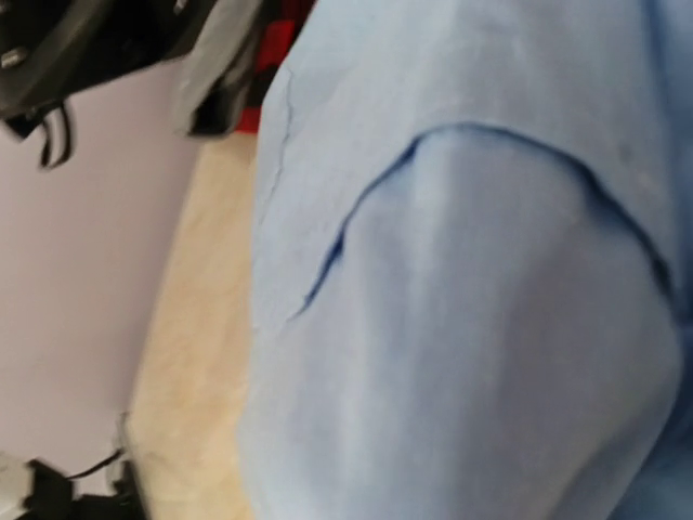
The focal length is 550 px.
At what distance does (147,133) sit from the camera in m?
0.750

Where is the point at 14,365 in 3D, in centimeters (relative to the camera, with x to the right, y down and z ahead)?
(-45.8, 14.7, 70.0)

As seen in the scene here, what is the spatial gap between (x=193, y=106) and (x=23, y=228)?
363 mm

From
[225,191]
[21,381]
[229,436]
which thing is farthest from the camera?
[21,381]

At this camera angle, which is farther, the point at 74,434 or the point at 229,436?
the point at 74,434

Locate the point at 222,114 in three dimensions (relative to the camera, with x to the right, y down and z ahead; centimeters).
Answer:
(-11.1, -13.7, 50.2)

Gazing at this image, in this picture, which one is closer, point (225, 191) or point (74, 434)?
point (225, 191)

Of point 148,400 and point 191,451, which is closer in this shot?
point 191,451

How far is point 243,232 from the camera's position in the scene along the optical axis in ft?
1.633

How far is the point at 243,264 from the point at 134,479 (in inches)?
13.04

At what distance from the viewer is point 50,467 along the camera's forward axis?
1.787 feet

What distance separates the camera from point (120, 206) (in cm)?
74.6

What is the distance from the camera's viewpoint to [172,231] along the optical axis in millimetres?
789

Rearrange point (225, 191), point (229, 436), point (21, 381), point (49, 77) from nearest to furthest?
point (49, 77) < point (229, 436) < point (225, 191) < point (21, 381)

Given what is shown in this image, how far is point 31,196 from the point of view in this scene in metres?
0.683

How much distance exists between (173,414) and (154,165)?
37.2cm

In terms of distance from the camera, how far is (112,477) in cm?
65.4

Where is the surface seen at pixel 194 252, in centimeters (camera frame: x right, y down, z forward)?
(-17.0, -0.9, 63.0)

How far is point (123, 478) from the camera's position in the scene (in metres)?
0.625

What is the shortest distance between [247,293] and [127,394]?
450 millimetres

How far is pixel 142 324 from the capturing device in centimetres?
78.5

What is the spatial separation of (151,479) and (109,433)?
0.255m

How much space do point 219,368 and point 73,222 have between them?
1.277ft
